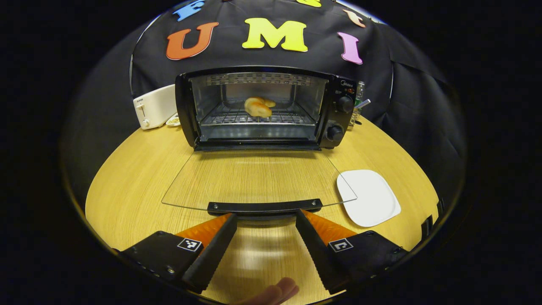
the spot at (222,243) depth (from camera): 93 mm
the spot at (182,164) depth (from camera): 265 mm
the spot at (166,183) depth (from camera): 216 mm
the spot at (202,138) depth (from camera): 281 mm
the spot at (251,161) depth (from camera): 283 mm
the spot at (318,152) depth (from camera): 314 mm
